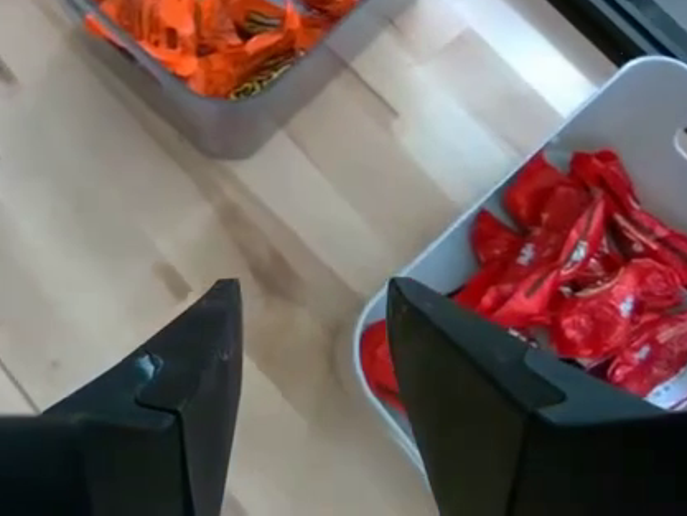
How far to the side of the end effector does the white bin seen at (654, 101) lie? (in m)
0.156 metres right
Approach-axis distance from fingertips to the white bin, please. (in m)
0.143 metres
